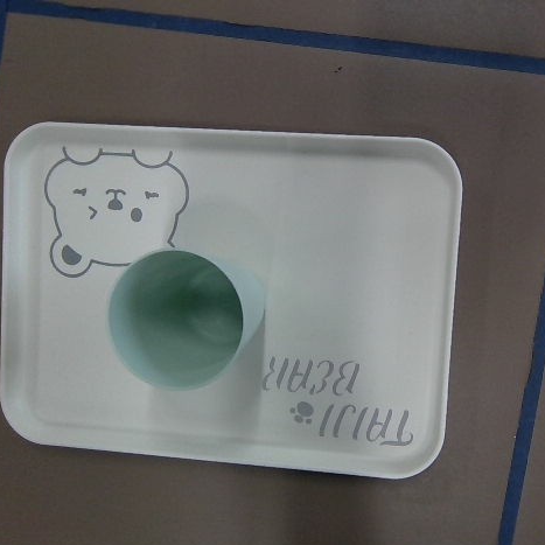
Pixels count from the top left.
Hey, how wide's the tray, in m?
0.310 m

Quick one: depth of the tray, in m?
0.358 m

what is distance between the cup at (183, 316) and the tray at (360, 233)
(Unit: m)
0.131 m

